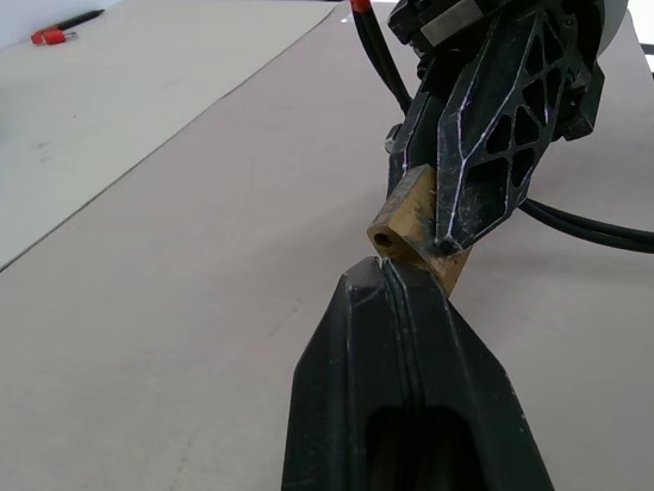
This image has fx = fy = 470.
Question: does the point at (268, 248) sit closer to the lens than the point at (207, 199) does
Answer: yes

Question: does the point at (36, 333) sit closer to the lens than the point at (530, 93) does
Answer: no

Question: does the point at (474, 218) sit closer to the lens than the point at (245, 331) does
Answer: yes

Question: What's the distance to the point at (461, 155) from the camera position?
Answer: Looks like 4.1 inches.

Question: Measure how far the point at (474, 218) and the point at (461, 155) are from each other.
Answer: Around 0.6 inches, point to point.

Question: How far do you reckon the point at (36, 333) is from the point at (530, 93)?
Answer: It comes to 9.8 inches.

